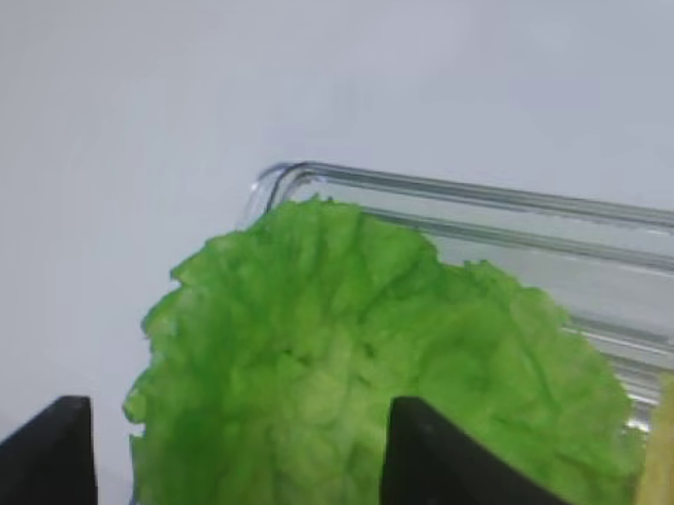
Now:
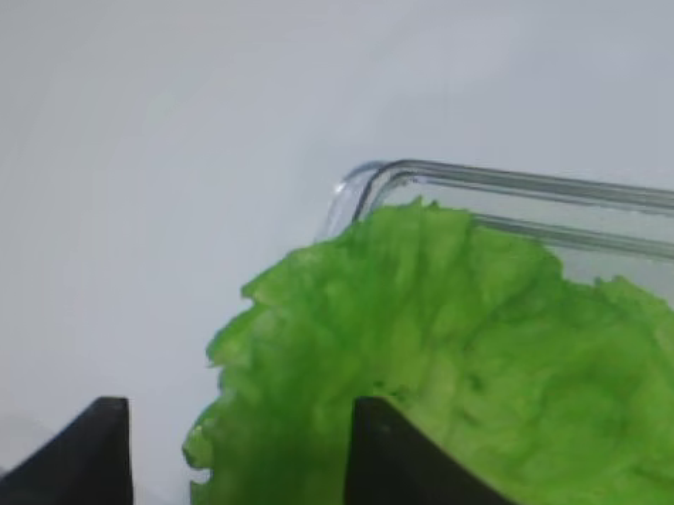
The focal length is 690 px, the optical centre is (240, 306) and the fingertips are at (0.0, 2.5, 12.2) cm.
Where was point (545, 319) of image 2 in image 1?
[424, 296]
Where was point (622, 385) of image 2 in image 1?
[484, 348]
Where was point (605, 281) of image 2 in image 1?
[472, 264]
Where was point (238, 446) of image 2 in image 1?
[167, 400]
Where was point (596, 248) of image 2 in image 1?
[463, 237]
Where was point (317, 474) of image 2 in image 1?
[234, 424]
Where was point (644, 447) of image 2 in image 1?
[500, 398]
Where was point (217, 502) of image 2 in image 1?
[151, 449]
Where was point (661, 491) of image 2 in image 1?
[514, 433]
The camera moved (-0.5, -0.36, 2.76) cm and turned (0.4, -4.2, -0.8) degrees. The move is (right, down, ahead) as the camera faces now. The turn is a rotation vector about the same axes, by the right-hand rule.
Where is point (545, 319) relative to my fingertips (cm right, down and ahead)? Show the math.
Match in image 1: (424, 296)
Lens distortion: small
Corrected for the turn = (424, 296) rotated by (-0.4, 4.2, 0.8) degrees = (479, 304)
Disparity in x = 479 - 545 = -66 px
Pixels from centre = 479 - 240 = 239 px
Depth = (focal length * move right - pixels from centre * move ahead) / disparity = (690 * (-0.5) - 239 * 2.76) / (-66) = (-345 - 659.64) / (-66) = -1004.64 / (-66) = 15.2 cm
Right of the camera = (x - centre x) * depth / focal length = (545 - 240) * 15.2 / 690 = 6.7 cm
Down from the camera = (y - centre y) * depth / focal length = (319 - 306) * 15.2 / 690 = 0.3 cm
Offset = (right, down, depth) - fingertips = (6.7, 0.3, 15.2) - (0.0, 2.5, 12.2) = (6.7, -2.2, 3.0) cm
If I closed now, would that point be between the fingertips? no
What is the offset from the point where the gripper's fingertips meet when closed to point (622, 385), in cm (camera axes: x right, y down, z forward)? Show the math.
Match in image 1: (484, 348)
Lens distortion: small
Corrected for the turn = (484, 348) rotated by (-0.4, 4.2, 0.8) degrees = (542, 358)
Disparity in x = 542 - 622 = -80 px
Pixels from centre = 542 - 240 = 302 px
Depth = (focal length * move right - pixels from centre * move ahead) / disparity = (690 * (-0.5) - 302 * 2.76) / (-80) = (-345 - 833.52) / (-80) = -1178.52 / (-80) = 14.7 cm
Right of the camera = (x - centre x) * depth / focal length = (622 - 240) * 14.7 / 690 = 8.1 cm
Down from the camera = (y - centre y) * depth / focal length = (385 - 306) * 14.7 / 690 = 1.7 cm
Offset = (right, down, depth) - fingertips = (8.1, 1.7, 14.7) - (0.0, 2.5, 12.2) = (8.1, -0.8, 2.5) cm
If I closed now, would that point be between the fingertips? no
